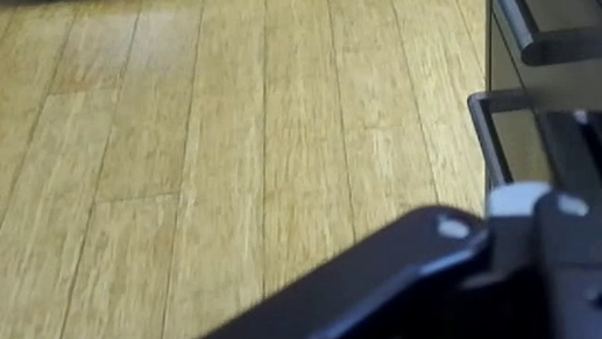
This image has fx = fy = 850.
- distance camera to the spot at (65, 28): 1751 millimetres
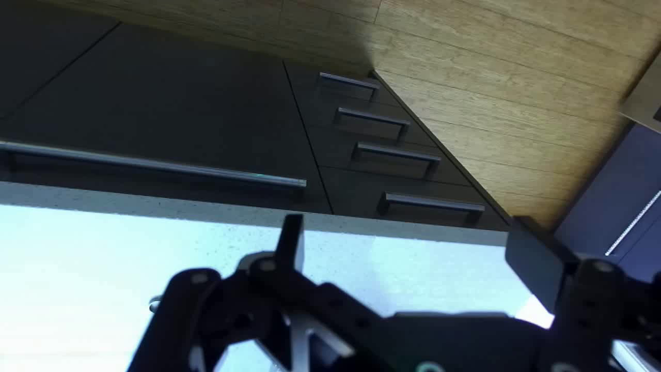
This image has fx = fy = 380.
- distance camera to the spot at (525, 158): 1578 millimetres
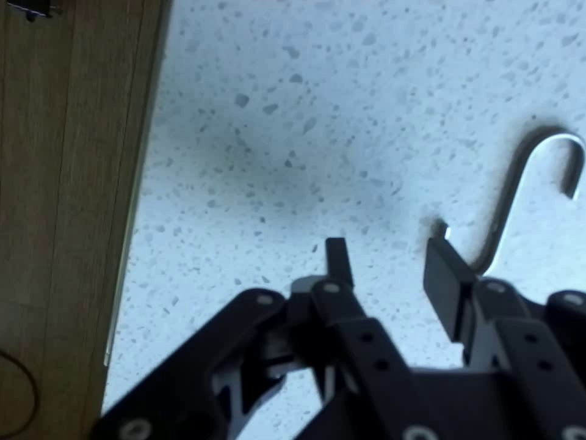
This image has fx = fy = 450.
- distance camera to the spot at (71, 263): 1243 millimetres
